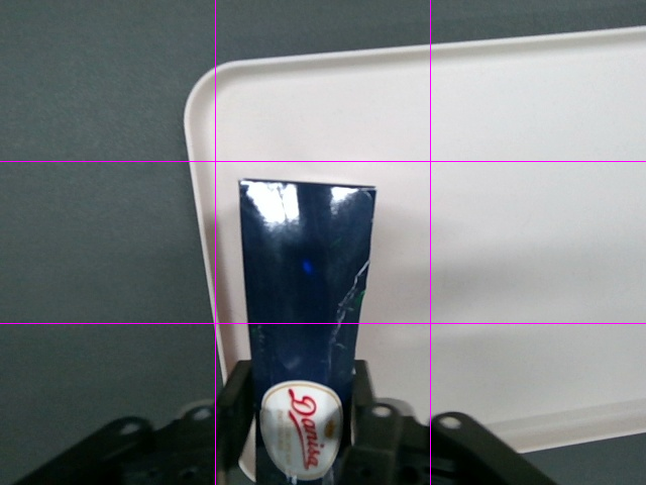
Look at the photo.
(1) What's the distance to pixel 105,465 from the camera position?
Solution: 3.8 inches
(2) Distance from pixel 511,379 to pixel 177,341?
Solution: 8.0 inches
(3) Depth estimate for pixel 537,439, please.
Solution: 9.8 inches
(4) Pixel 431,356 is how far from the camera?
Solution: 9.2 inches
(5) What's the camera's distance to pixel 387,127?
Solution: 8.0 inches
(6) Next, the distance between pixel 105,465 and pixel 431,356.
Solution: 7.2 inches
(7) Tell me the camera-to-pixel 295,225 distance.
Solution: 4.7 inches
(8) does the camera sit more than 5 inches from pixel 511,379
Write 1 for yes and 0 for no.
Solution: 1
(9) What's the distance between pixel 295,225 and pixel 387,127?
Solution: 4.3 inches
